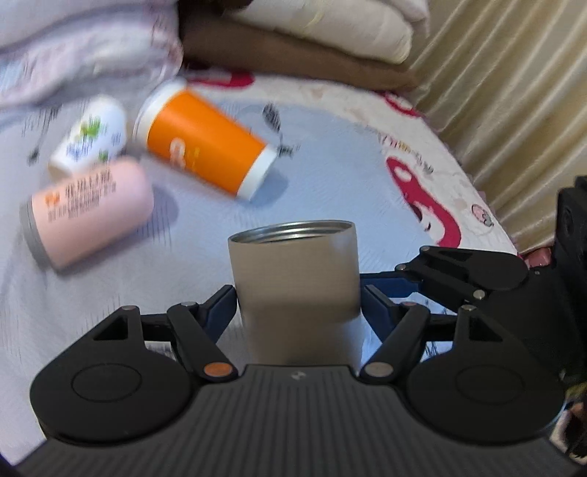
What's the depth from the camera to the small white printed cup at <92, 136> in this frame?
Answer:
approximately 7.4 inches
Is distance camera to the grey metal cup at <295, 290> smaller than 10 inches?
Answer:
yes
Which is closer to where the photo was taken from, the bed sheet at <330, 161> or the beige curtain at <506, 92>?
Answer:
the bed sheet
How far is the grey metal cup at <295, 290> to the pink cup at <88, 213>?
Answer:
approximately 6.3 inches
